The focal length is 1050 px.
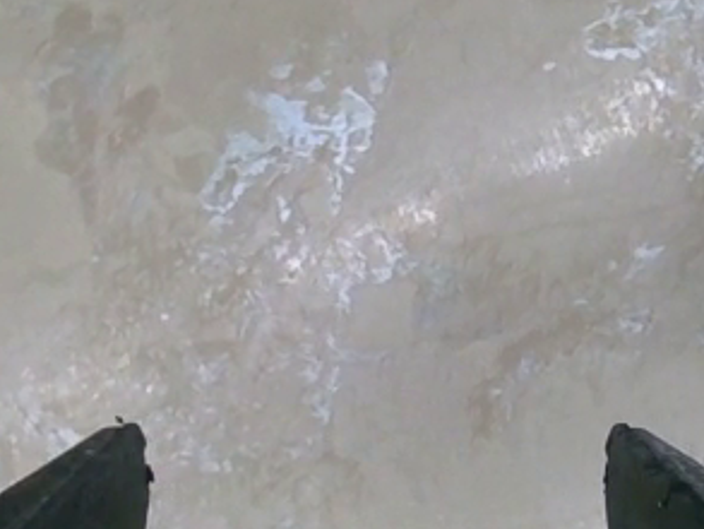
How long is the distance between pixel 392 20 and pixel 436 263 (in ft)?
0.27

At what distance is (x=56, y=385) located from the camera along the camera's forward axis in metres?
0.38

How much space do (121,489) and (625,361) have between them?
0.25 m

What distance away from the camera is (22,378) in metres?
0.38

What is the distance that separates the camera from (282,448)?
0.37 meters

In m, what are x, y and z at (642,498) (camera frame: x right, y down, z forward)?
(0.036, 0.029, 0.128)

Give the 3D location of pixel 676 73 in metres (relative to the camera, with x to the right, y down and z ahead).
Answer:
(0.106, -0.062, 0.342)

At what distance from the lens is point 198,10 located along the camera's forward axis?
362 mm

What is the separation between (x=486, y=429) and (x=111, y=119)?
0.552 ft

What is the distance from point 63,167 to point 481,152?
0.15 meters

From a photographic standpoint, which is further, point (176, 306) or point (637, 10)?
point (176, 306)

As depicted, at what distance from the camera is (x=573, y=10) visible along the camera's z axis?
346mm

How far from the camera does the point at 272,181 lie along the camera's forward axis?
36.1cm

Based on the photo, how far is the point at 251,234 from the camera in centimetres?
36.3

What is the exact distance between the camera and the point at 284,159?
1.182ft

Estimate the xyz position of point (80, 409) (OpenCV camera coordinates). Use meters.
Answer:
(-0.097, 0.052, 0.375)

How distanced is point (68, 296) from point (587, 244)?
0.18 metres

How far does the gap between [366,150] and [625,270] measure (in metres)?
0.10

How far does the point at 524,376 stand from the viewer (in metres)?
0.35
